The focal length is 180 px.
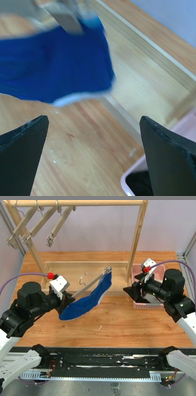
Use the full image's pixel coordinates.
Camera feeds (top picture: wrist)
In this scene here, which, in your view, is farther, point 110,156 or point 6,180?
point 110,156

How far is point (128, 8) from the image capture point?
0.67m

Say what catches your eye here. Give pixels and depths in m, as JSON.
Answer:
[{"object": "underwear", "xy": [32, 73], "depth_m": 0.257}]

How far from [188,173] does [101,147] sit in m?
0.37

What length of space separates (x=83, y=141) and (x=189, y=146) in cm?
37.2

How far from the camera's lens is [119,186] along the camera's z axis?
39.1cm

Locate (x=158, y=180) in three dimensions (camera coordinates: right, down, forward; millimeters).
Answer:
(36, 49, 103)

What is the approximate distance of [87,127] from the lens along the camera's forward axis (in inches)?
17.77

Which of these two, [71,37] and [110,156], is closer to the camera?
[71,37]

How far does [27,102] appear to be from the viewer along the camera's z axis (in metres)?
0.48

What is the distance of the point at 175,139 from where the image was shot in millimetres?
92

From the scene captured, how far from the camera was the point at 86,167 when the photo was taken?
1.341ft

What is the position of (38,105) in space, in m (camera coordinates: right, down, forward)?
(-0.162, 0.020, 0.478)

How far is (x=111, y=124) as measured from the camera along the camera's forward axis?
1.498 ft

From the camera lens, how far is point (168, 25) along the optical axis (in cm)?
61.6

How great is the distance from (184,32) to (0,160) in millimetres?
656

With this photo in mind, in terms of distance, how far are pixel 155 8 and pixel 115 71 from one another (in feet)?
0.98

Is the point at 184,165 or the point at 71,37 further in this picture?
the point at 71,37
